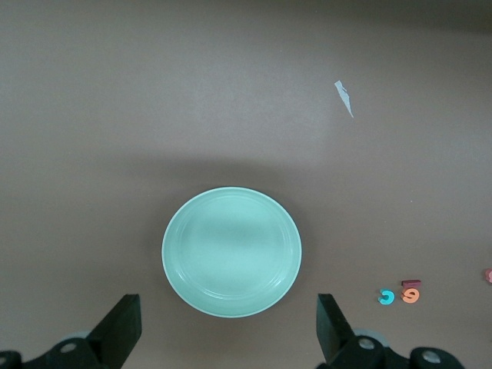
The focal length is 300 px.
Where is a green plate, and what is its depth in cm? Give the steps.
Location: (231, 244)
Opposite edges: (162, 252), (300, 252)
Size in pixels = 300 - 162 = 138 px
Physical size ≈ 19.7 cm
Distance = focal length · physical size / size in pixels = 300 · 19.7 / 138 = 42.8 cm
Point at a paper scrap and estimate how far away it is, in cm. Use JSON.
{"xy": [342, 91], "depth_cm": 41.3}
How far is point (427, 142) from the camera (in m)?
0.431
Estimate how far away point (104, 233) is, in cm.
43.7
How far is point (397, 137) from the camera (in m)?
0.428
